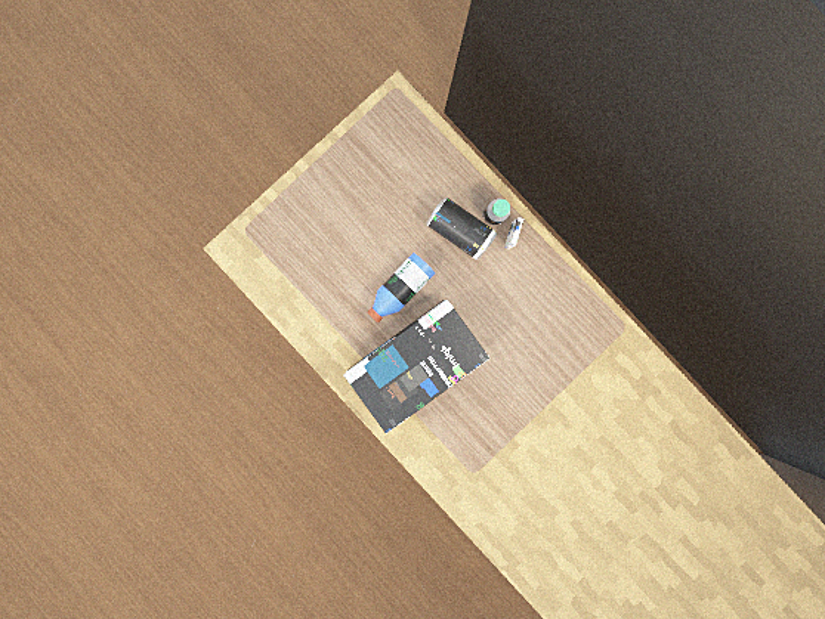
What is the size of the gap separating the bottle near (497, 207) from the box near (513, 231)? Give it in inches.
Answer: 0.7
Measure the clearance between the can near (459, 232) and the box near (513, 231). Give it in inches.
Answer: 1.0
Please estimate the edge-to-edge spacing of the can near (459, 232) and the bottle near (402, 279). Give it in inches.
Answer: 2.3
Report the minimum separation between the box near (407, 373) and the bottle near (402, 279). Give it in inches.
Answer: 1.3
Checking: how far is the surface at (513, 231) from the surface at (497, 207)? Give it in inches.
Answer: 2.5
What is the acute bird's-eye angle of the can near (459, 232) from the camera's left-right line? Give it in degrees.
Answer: 35
